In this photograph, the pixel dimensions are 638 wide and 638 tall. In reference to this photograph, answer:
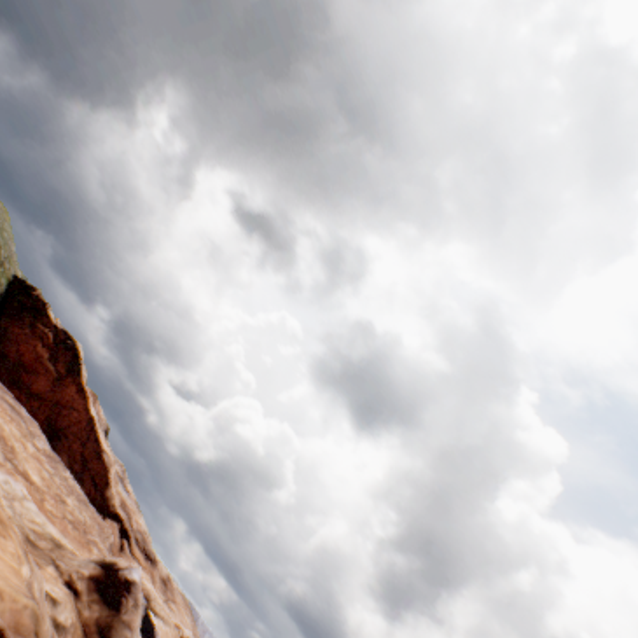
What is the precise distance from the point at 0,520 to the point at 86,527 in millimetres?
21936

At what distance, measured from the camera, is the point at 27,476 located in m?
31.8

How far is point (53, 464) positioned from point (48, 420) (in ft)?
49.1

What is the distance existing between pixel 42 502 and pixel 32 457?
4.31 m

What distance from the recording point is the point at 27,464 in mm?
32952

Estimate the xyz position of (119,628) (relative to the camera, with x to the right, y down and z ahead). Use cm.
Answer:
(-863, 1321, 2476)

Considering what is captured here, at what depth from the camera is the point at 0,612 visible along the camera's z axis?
1011 centimetres

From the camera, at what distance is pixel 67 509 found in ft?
110

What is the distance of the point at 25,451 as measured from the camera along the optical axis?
34.1 meters

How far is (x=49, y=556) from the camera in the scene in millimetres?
25012

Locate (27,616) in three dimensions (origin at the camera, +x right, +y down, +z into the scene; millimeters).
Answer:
(-5394, 5423, 10579)

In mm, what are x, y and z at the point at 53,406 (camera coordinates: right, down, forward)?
(-24167, 7720, 51118)

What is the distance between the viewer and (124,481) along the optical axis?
241ft

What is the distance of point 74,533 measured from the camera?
31916 millimetres

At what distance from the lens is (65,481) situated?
36.7 metres
